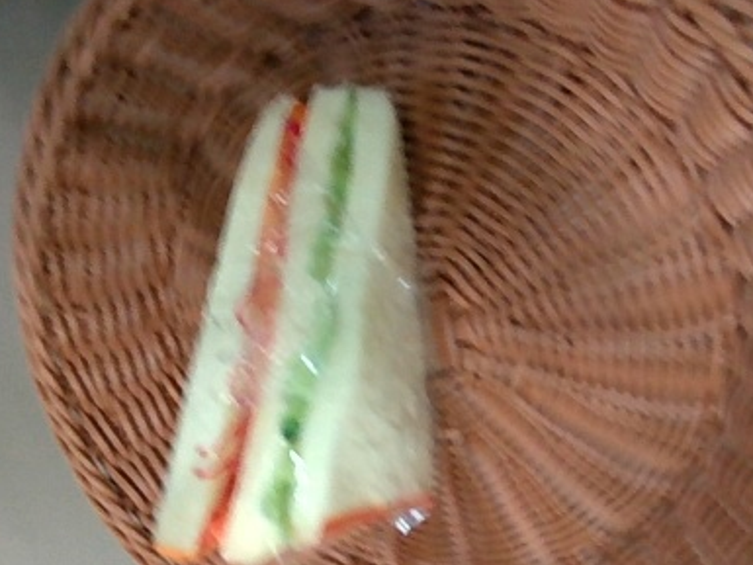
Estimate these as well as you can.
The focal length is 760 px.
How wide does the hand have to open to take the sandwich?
7.3 centimetres
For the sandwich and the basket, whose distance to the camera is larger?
The basket
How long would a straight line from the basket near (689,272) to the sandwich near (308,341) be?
12.8 centimetres
